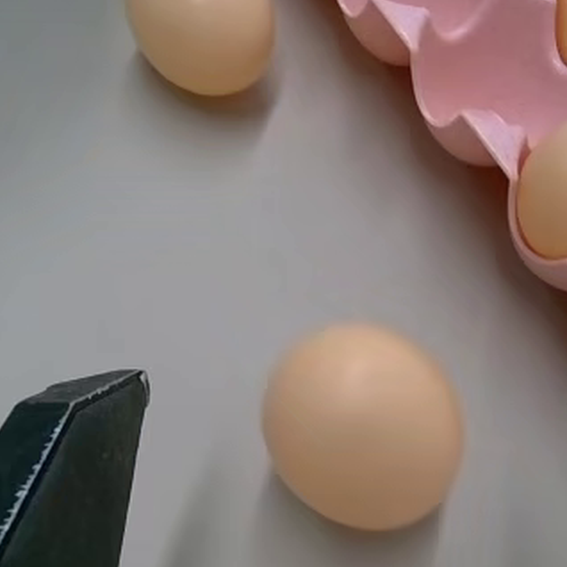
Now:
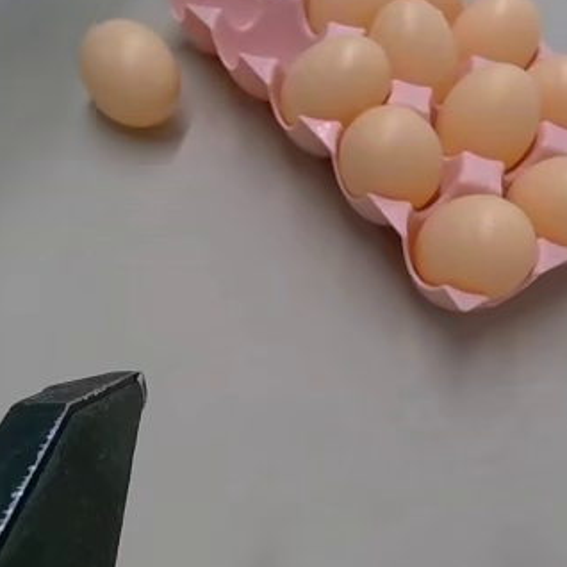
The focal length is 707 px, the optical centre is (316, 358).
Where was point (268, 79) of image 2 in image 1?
[413, 42]
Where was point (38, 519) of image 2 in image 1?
on the gripper
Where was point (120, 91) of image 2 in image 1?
[185, 42]
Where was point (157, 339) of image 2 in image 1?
[216, 464]
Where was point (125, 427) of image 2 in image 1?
on the gripper
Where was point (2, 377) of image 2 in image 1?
out of view
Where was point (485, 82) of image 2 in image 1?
out of view
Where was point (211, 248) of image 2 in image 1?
[303, 305]
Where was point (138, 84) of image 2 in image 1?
[213, 33]
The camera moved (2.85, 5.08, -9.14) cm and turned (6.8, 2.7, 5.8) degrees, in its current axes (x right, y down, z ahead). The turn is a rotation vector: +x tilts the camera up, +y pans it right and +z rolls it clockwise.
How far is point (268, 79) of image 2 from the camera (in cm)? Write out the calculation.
Same point in image 1: (413, 42)
Lens distortion: small
Corrected for the turn = (413, 42) rotated by (-6.8, -2.7, -5.8) degrees = (349, 133)
Parallax in x = 349 - 268 = 81 px
Pixels from centre = 349 - 316 = 33 px
Depth = (focal length * move right - pixels from centre * move ahead) / parallax = (707 * 2.85 - 33 * (-9.14)) / 81 = (2014.95 - (-301.62)) / 81 = 2316.57 / 81 = 28.6 cm
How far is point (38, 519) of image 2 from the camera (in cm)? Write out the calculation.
Same point in image 1: it moves with the camera, so can't triangulate
Estimated depth ≈ 6.3 cm
